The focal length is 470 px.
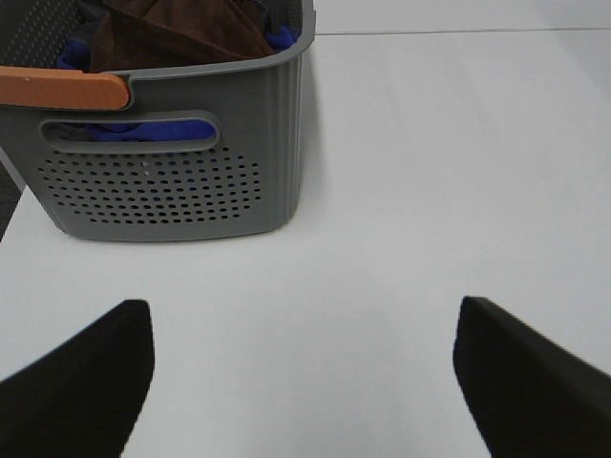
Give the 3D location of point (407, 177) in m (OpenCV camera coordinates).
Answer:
(0.111, -0.032, 0.505)

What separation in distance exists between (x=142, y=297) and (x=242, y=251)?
95mm

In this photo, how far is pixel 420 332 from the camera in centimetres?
38.7

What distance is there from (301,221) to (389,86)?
0.851 ft

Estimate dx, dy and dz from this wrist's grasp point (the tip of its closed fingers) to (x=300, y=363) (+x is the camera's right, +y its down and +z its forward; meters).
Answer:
(-0.002, 0.090, 0.249)

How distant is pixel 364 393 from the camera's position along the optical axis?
1.161 ft

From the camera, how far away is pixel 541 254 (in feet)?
1.444

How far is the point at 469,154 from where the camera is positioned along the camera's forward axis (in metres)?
0.532

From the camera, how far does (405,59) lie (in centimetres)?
66.2

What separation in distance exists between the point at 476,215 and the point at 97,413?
43.7cm

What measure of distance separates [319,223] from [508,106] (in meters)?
0.307

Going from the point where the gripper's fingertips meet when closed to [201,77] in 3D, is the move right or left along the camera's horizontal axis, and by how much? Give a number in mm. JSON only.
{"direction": "left", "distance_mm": 64}

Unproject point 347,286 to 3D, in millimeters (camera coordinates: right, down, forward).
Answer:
(38, 69, 415)

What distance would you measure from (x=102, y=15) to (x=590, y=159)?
570 millimetres

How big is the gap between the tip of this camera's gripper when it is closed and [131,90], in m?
0.230

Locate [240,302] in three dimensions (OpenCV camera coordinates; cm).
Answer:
(-5.4, 8.1, 40.4)

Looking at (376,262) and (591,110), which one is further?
(591,110)

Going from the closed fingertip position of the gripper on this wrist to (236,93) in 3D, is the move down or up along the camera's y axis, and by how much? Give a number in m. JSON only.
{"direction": "up", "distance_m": 0.108}

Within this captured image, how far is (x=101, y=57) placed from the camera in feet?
1.575

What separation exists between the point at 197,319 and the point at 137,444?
9.9 cm

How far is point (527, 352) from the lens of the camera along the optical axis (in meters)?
0.090

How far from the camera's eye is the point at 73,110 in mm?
312

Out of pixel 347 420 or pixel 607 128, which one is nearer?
pixel 347 420

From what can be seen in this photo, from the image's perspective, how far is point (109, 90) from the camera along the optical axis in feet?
0.958

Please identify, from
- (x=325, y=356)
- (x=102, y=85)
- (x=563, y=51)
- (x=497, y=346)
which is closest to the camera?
(x=497, y=346)

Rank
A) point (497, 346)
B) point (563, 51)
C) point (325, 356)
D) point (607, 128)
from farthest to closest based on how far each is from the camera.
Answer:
point (563, 51)
point (607, 128)
point (325, 356)
point (497, 346)

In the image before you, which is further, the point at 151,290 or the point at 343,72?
the point at 343,72
